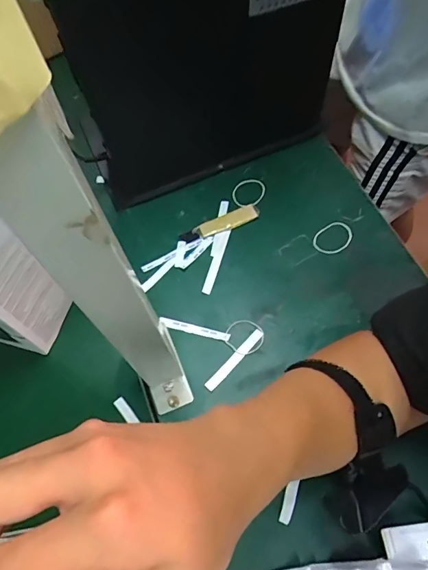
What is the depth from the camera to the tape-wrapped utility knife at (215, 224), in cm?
55.2
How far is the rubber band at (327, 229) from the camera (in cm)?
53.1
